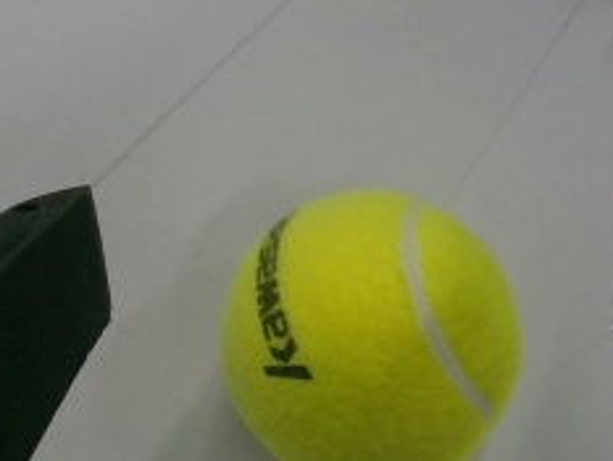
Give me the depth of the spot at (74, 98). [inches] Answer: 7.1 inches.
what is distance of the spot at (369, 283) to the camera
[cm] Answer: 9.9 centimetres.
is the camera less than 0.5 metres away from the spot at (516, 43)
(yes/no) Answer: Yes.
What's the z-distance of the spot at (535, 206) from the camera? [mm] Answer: 188 millimetres.
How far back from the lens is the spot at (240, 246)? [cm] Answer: 16.7 centimetres.
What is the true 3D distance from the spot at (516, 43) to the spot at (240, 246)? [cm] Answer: 13.6 centimetres.
